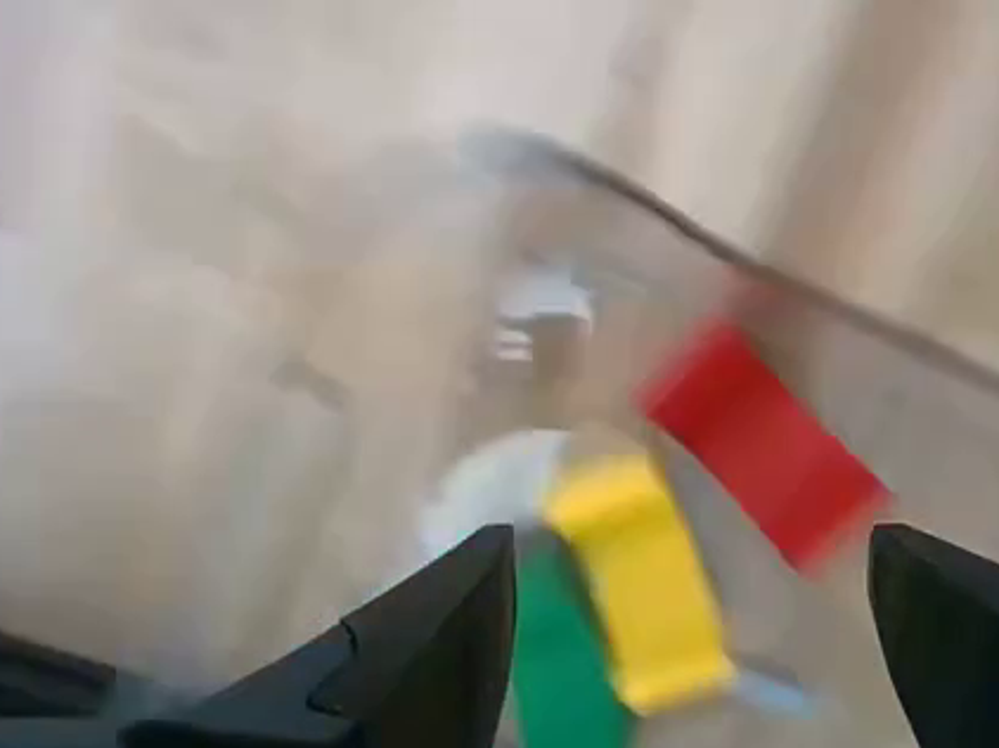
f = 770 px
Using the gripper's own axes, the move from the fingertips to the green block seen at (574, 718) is 0.02 m to the left, 0.09 m down and 0.08 m forward.
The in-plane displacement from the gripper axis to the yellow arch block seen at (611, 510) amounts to 0.01 m to the left and 0.03 m down.
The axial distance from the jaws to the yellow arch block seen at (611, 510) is 0.08 m.
